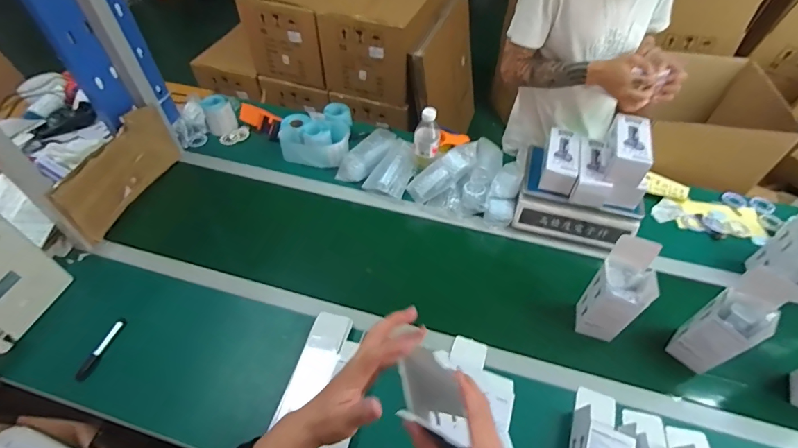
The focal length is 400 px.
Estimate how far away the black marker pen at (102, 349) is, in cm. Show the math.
Opposite edges: (122, 318), (77, 380)
Actual span across the line of sight ≈ 15.8 cm
Span in the image = sqrt((122 - 77)^2 + (380 - 318)^2) = 77 px
Depth = focal length * actual span / span in the image = 400 * 15.8 / 77 = 82.1 cm
